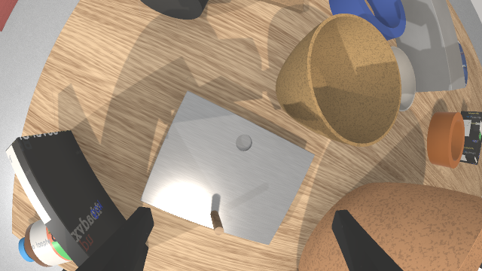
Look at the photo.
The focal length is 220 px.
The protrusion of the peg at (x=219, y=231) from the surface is 3.2 centimetres.
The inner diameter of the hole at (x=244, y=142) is 1.5 centimetres.
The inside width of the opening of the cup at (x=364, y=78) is 9.3 centimetres.
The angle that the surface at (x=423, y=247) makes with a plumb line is 1 degree.
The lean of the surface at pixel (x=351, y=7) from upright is 0 degrees.
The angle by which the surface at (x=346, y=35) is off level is 83 degrees.
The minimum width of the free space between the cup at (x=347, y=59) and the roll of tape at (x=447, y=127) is 23.7 centimetres.
